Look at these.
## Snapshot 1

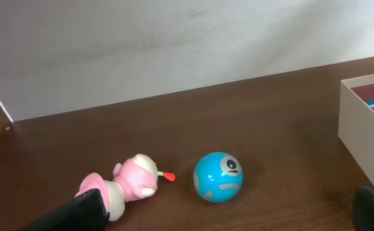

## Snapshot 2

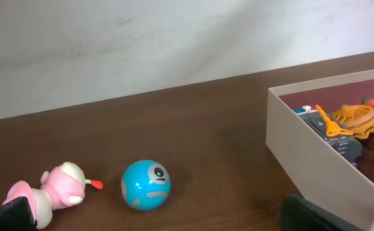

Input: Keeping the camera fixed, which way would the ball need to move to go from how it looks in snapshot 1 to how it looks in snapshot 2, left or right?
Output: left
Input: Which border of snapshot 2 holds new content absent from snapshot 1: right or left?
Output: right
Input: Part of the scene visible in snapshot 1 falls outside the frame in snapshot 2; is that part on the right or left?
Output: left
